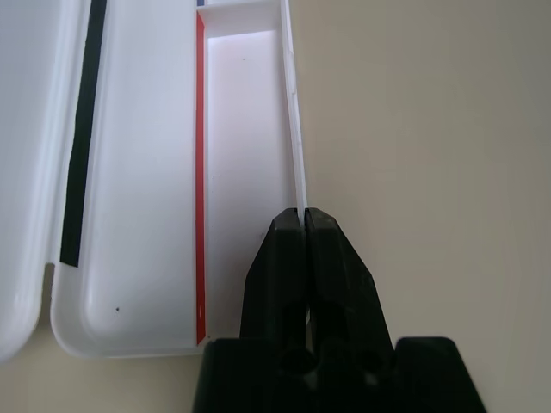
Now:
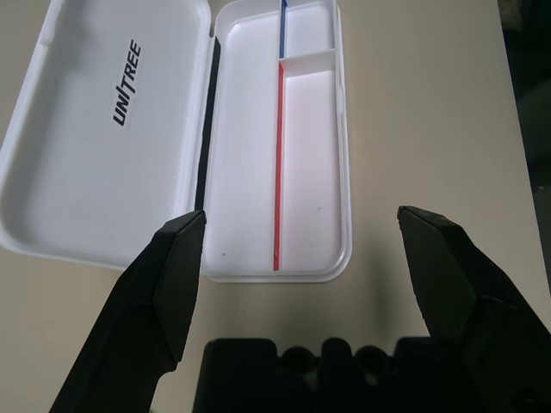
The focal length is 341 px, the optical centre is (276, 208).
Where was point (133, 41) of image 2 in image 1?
out of view
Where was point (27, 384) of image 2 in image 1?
out of view
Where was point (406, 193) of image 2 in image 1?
[488, 256]
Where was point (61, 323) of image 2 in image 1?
out of view
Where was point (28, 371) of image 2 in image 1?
out of view
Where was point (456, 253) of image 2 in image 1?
on the gripper
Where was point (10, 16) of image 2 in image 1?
out of view
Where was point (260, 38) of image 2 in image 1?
out of view
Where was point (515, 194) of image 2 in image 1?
out of view
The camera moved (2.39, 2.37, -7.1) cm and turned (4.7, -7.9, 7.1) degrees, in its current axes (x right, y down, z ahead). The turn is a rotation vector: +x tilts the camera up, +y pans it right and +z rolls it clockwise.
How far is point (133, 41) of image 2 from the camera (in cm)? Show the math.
Match in image 1: out of view, so can't triangulate
Depth ≈ 18.4 cm
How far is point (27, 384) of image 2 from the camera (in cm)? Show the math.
Match in image 1: out of view, so can't triangulate
Depth ≈ 18.9 cm
